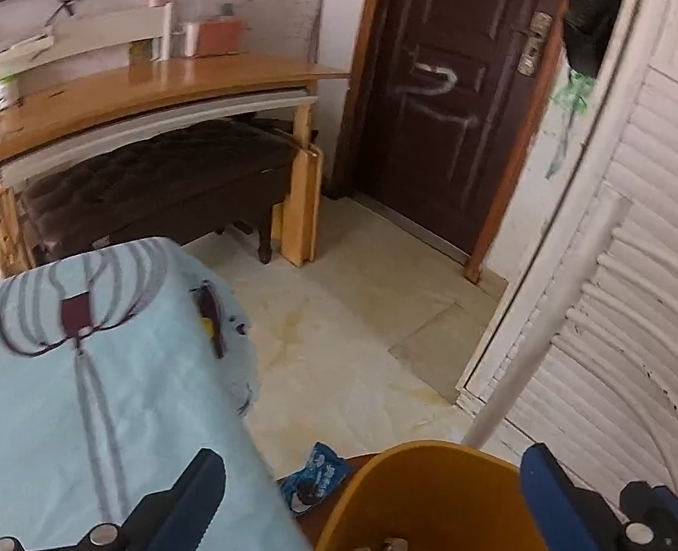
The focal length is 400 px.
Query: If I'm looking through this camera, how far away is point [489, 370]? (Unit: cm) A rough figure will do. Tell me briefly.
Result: Close to 96 cm.
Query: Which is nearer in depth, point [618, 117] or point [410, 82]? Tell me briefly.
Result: Point [618, 117] is the nearer one.
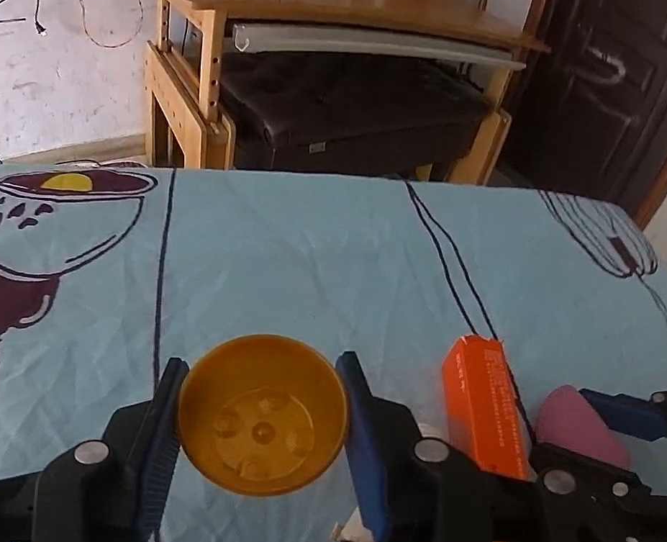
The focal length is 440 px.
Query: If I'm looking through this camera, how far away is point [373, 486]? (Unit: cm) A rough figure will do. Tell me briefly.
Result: Close to 8 cm.
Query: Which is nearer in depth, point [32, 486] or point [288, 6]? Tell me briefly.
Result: Point [32, 486] is the nearer one.
